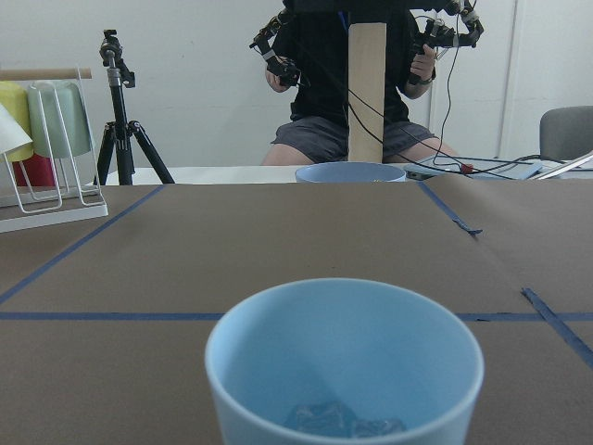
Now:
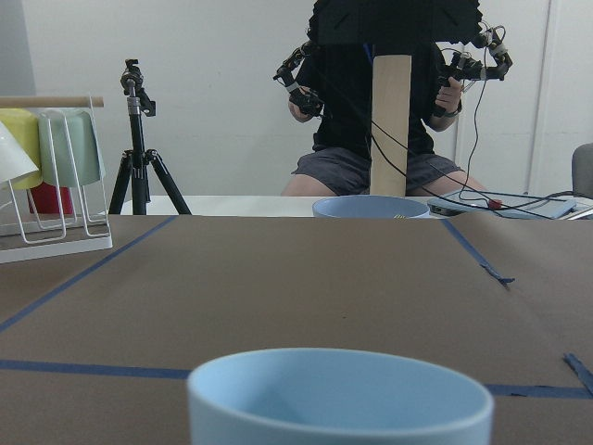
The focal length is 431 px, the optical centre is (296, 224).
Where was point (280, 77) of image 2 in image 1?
[256, 45]
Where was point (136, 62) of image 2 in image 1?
[114, 32]
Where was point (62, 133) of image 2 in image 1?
[53, 106]
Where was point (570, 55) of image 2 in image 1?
[539, 21]
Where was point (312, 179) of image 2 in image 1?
[291, 148]
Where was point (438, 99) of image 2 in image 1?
[413, 67]
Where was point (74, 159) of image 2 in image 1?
[66, 131]
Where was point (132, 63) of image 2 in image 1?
[111, 33]
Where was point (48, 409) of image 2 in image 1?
[80, 348]
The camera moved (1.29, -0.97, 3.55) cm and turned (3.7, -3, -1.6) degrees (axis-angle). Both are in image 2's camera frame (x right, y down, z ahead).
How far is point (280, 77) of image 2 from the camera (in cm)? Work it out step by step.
Match in image 1: (256, 45)
Lens distortion: small
With the camera's turn undone = (256, 45) rotated by (-3.7, 3, 1.6) degrees = (284, 77)
Disparity in x = 284 − 280 = 4 px, too small to triangulate
Depth ≈ 139.8 cm
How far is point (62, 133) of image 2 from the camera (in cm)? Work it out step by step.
Match in image 1: (53, 106)
Lens distortion: small
With the camera's turn undone = (53, 106) rotated by (-3.7, 3, 1.6) degrees = (88, 132)
Disparity in x = 88 − 62 = 26 px
Pixels from centre = 88 − 296 = -208 px
Depth = (focal length × move right − pixels from centre × move ahead) / disparity = (431 × 1.29 − (-208) × 3.55) / 26 = (555.99 − (-738.4)) / 26 = 1294.39 / 26 = 49.8 cm
